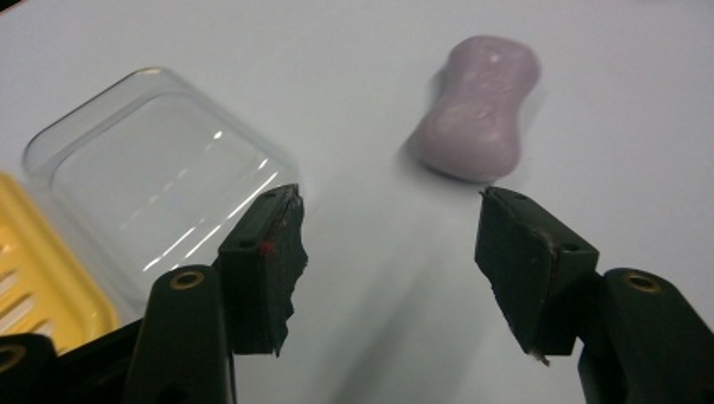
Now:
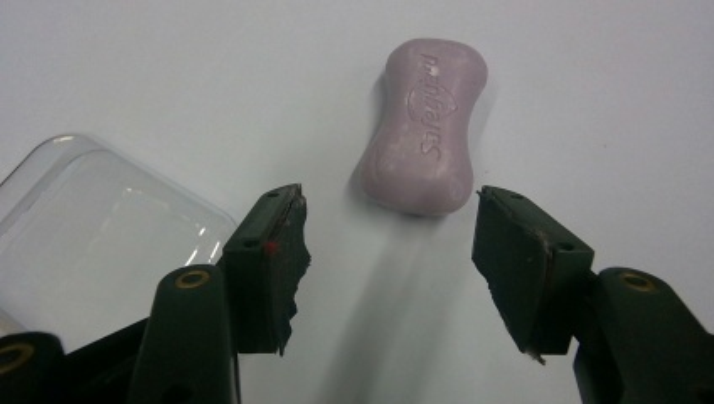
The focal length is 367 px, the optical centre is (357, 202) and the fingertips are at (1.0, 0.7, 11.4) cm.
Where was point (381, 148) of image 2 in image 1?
[440, 110]
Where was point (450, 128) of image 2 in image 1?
[505, 103]
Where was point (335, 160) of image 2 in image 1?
[391, 129]
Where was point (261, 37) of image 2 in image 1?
[338, 27]
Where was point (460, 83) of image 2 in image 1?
[517, 70]
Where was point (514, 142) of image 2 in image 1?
[559, 138]
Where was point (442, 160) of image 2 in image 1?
[495, 126]
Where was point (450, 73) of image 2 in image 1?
[509, 61]
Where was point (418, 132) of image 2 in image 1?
[475, 102]
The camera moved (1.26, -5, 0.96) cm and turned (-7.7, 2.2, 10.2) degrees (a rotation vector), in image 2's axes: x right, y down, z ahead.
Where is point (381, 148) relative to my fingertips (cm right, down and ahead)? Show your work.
In image 1: (440, 110)
Lens distortion: small
With the camera's turn undone = (440, 110) rotated by (7.7, -2.2, -10.2) degrees = (406, 44)
Disparity in y = 44 - 148 = -104 px
Pixels from centre = 44 - 202 = -158 px
Depth = (focal length · move down - pixels from centre · move ahead) / disparity = (367 · (-5) - (-158) · 0.96) / (-104) = (-1835 - (-151.68)) / (-104) = -1683.32 / (-104) = 16.2 cm
Right of the camera = (x - centre x) · depth / focal length = (381 - 357) · 16.2 / 367 = 1.1 cm
Down from the camera = (y - centre y) · depth / focal length = (148 - 202) · 16.2 / 367 = -2.4 cm
From the fingertips = (right, down, depth) - fingertips = (1.1, -2.4, 16.2) - (1.0, 0.7, 11.4) = (0.1, -3.1, 4.8) cm
Between the fingers? no
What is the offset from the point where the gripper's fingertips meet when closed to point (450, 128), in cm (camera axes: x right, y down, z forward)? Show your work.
In image 1: (505, 103)
Lens distortion: small
With the camera's turn undone = (505, 103) rotated by (7.7, -2.2, -10.2) degrees = (471, 25)
Disparity in y = 25 - 128 = -103 px
Pixels from centre = 25 - 202 = -177 px
Depth = (focal length · move down - pixels from centre · move ahead) / disparity = (367 · (-5) - (-177) · 0.96) / (-103) = (-1835 - (-169.92)) / (-103) = -1665.08 / (-103) = 16.2 cm
Right of the camera = (x - centre x) · depth / focal length = (450 - 357) · 16.2 / 367 = 4.1 cm
Down from the camera = (y - centre y) · depth / focal length = (128 - 202) · 16.2 / 367 = -3.3 cm
From the fingertips = (right, down, depth) - fingertips = (4.1, -3.3, 16.2) - (1.0, 0.7, 11.4) = (3.1, -4.0, 4.8) cm
Between the fingers? no
